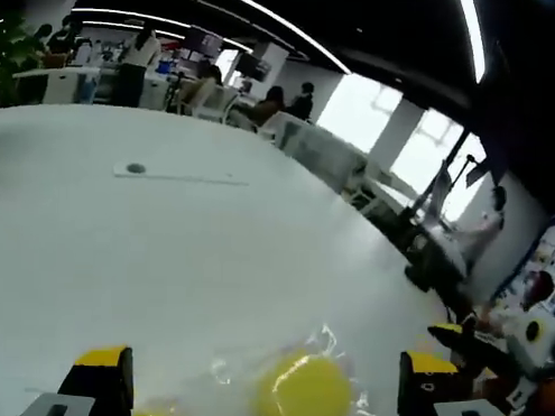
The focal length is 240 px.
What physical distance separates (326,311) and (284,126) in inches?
40.46

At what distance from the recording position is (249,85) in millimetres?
3474

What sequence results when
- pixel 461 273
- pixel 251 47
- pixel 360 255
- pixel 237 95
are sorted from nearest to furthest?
pixel 360 255 → pixel 461 273 → pixel 237 95 → pixel 251 47

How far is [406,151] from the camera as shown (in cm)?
425.6

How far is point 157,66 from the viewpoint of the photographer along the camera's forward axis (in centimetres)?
393.9

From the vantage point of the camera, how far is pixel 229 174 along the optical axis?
54.2 cm

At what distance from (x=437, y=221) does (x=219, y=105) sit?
2.49 meters

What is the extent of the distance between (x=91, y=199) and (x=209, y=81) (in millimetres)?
2530

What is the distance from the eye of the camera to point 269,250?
1.159ft

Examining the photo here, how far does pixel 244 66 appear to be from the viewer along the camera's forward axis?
3.04m

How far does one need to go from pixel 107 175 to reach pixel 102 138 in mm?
191

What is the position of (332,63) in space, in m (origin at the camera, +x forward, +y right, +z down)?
(4.983, 1.367, -3.622)

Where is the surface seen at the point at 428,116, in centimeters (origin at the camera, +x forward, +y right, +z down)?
(388.5, 307.5, -199.1)

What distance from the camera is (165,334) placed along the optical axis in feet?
0.54

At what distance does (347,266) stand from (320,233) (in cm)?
9.6

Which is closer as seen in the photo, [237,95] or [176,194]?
[176,194]

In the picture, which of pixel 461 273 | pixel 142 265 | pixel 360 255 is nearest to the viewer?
pixel 142 265

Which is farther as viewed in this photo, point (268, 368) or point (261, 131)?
point (261, 131)

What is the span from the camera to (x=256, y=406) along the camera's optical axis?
0.14 m

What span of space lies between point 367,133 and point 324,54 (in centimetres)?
200.3

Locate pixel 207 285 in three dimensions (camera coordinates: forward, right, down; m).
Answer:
(0.240, -0.075, 0.083)

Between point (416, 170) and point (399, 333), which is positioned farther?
point (416, 170)

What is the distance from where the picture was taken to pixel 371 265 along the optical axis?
49.0cm
